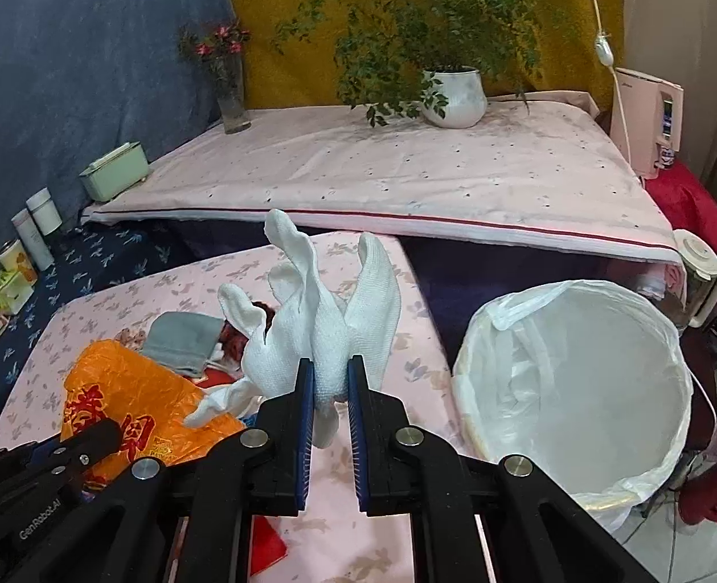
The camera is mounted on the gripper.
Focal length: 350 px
Quick one: depth of the surface at 262,252 in cm? Round it. Spell it out.
Fifty-three centimetres
The surface at 597,147 — depth in cm? Round it. Spell it out.
Fifty-nine centimetres
Is it the surface at 138,372 or the surface at 404,467 that's closer to the camera?
The surface at 404,467
Checking: how far is the surface at 158,220 from my camera right now in cm? Round it. Spell it out.
Seventy-nine centimetres
